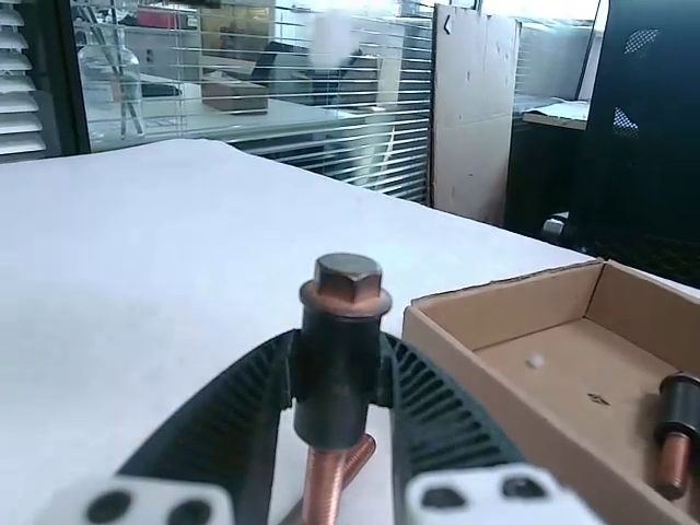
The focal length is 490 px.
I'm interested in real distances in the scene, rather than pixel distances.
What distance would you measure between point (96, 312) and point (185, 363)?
8.6 centimetres

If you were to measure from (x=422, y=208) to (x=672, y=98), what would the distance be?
348 millimetres

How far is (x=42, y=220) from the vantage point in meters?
0.45

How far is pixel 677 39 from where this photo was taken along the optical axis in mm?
584

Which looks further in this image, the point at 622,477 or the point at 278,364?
the point at 622,477

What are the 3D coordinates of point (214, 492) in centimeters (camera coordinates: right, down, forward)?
(-2.2, 3.4, 7.3)

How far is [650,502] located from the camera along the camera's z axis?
14.8 centimetres

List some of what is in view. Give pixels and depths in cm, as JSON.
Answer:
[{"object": "sleeve", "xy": [334, 377], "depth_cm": 11.7}]

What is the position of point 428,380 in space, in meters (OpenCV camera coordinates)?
(0.015, 0.026, 0.108)

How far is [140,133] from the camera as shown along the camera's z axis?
2.822 feet

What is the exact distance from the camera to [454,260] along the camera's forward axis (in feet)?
1.38

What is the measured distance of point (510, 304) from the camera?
0.902 feet

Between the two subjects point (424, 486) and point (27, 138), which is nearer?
point (424, 486)

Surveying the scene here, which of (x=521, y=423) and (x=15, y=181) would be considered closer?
(x=521, y=423)

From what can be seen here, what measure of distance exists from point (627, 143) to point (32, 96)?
802mm

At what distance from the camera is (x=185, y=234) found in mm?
440

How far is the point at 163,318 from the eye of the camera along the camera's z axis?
1.022 feet

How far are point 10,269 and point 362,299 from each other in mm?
353
